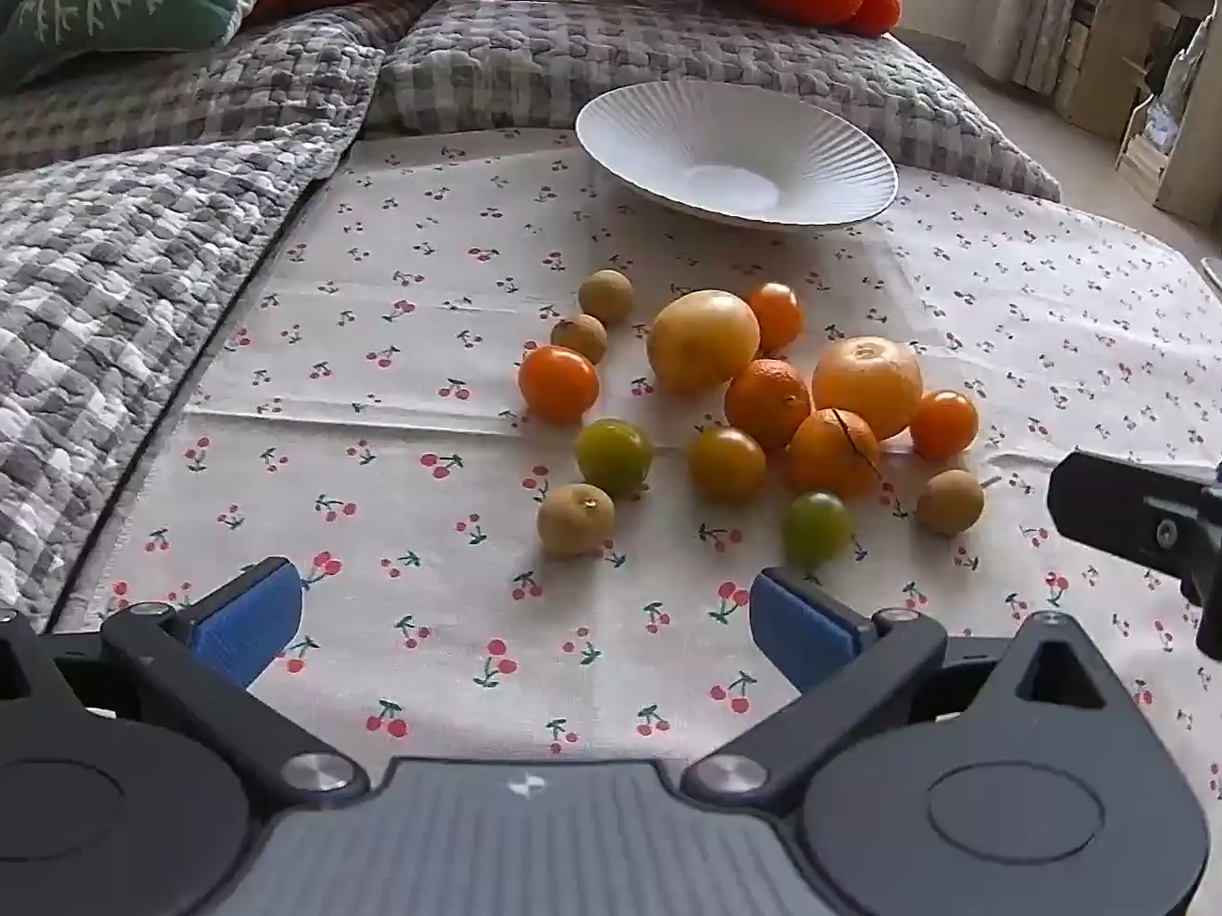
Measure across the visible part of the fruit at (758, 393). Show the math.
Physical span ≈ 3.3 cm
Opposite edges: (736, 377), (800, 424)
Span in pixels = √((800 − 736)² + (424 − 377)²) = 79 px
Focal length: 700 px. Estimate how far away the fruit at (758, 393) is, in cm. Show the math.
Depth = focal length × physical span / span in pixels = 700 × 3.3 / 79 = 29.2 cm
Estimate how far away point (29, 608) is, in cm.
21.0
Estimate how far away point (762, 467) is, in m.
0.264
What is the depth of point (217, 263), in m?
0.344
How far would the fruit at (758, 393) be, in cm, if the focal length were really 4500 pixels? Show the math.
Depth = focal length × physical span / span in pixels = 4500 × 3.3 / 79 = 188.0 cm
